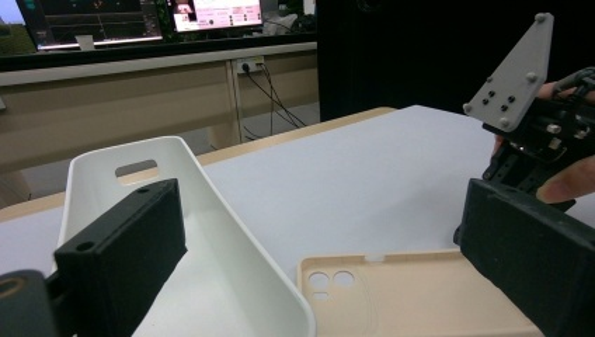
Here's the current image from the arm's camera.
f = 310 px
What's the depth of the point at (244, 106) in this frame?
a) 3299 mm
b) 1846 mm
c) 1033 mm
b
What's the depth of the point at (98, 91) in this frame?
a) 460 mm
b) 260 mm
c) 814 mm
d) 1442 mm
d
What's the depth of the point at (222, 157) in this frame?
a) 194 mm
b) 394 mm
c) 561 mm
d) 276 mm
c
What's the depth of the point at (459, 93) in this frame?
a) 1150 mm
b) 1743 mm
a
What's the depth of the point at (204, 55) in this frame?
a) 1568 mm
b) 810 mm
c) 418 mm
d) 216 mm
a
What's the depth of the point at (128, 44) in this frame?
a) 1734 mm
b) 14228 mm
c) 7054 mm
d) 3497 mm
a
